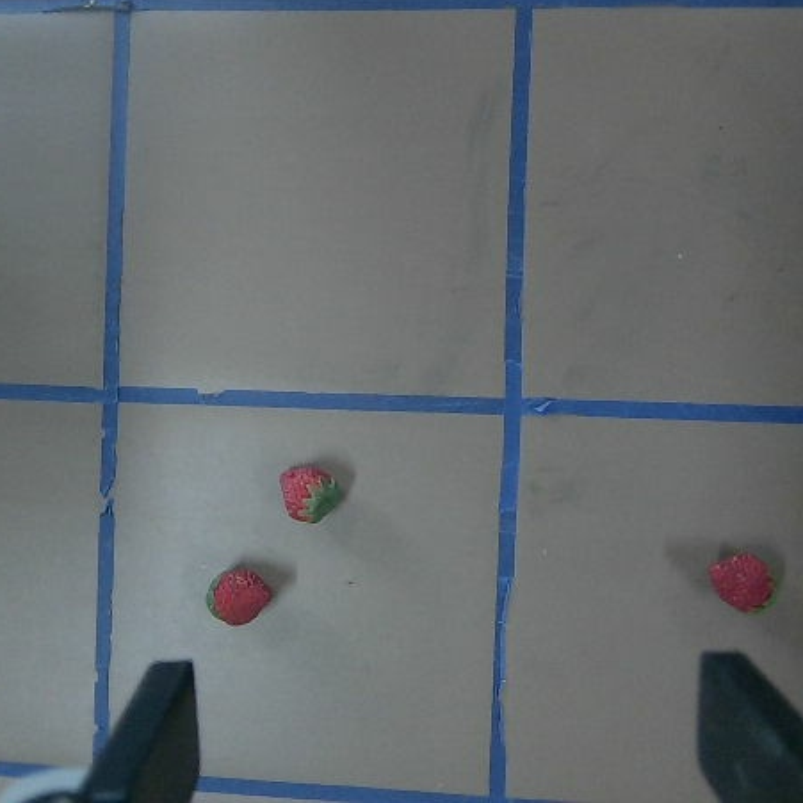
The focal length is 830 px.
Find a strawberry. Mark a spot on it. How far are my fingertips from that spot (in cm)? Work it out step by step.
Where the fingertips would meet: at (442, 676), depth ≈ 16.0 cm
Strawberry: at (312, 492), depth ≈ 46.8 cm
Forward = object depth − fingertip depth = 46.8 − 16.0 = 30.8 cm
Right of the fingertips ≈ -5.0 cm
Down from the fingertips ≈ 0.7 cm
Straight-line distance = √(forward² + right² + down²) = √(30.8² + (-5.0)² + 0.7²) = 31.2 cm
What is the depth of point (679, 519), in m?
0.483
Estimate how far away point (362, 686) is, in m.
0.501
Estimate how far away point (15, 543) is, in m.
0.514
